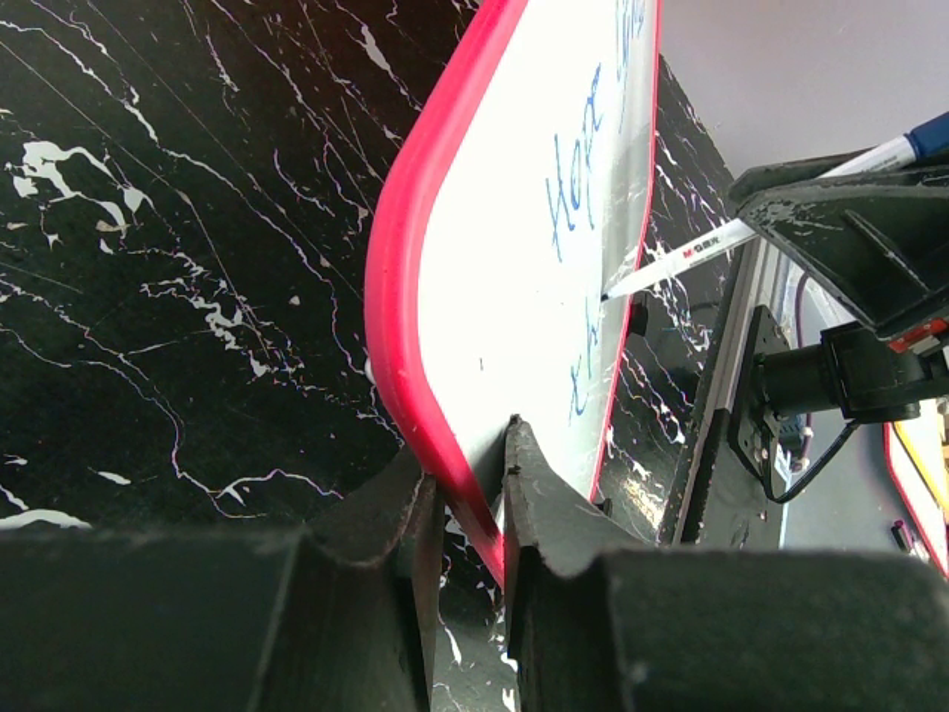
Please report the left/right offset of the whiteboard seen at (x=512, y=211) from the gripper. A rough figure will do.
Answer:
right 1 cm
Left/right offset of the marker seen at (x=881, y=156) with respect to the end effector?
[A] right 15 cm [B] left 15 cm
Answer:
A
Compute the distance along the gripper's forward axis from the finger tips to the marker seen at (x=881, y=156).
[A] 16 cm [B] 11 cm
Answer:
B
